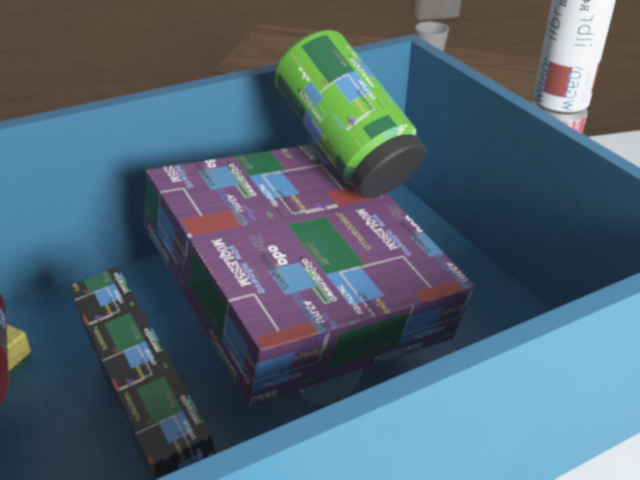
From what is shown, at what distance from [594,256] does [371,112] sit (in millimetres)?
221

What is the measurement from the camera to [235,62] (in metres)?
1.83

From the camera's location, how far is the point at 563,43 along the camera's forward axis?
0.68 metres

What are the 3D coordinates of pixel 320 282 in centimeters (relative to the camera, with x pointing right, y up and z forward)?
(0.0, -3.1, 54.5)

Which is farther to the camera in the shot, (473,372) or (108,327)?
(108,327)

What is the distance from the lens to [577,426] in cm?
52.1

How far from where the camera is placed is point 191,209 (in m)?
0.58

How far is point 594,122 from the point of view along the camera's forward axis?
262.0 cm

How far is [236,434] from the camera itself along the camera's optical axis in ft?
1.89

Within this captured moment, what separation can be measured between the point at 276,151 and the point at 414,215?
20.8 cm

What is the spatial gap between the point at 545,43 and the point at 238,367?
41.9cm

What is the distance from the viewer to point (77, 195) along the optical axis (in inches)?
26.52

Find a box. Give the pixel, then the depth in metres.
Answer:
(299,268), 0.552 metres

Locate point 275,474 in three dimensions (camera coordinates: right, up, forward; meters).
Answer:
(-0.022, -0.114, 0.370)

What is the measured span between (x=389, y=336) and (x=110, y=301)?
0.20 meters

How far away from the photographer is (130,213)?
0.71m

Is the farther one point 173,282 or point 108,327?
point 173,282

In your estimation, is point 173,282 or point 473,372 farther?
point 173,282
